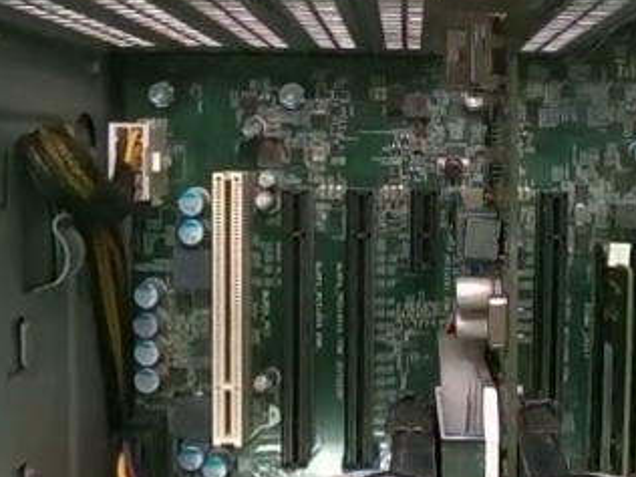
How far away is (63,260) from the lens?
0.774 feet

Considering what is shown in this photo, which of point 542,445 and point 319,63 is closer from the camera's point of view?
point 542,445

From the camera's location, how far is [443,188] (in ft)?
0.834

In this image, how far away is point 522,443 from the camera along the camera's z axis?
0.131 m

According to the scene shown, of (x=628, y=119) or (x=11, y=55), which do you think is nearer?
(x=11, y=55)

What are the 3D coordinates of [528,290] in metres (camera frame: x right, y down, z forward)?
(0.069, 0.017, 0.253)

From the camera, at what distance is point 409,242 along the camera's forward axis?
0.840 ft

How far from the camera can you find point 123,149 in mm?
240

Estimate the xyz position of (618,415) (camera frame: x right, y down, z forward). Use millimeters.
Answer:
(99, 58, 253)

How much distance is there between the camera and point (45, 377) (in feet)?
0.759

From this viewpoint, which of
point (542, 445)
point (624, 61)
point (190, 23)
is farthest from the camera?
point (624, 61)

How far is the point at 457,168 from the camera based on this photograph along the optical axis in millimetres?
250

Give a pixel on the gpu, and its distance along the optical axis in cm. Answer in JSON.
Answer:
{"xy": [471, 403], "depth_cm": 13.9}

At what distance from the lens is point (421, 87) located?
25.2 cm

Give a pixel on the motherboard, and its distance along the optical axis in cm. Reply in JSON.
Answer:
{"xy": [389, 162], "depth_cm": 25.6}

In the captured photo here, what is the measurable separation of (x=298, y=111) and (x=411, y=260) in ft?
0.198

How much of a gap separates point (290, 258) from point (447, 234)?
0.167 feet

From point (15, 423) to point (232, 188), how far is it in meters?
0.087

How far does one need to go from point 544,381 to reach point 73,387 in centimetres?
14.5
